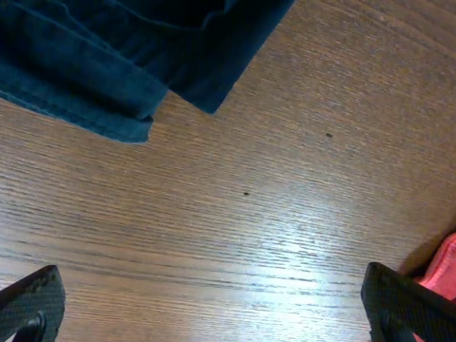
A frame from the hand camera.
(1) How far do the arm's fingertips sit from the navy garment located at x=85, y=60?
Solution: approx 0.082 meters
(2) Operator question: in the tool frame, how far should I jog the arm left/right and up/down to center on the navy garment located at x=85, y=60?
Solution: 0.042 meters left; 0.061 meters up
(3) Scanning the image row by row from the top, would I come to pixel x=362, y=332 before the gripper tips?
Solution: no
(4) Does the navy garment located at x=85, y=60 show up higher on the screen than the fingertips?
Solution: yes
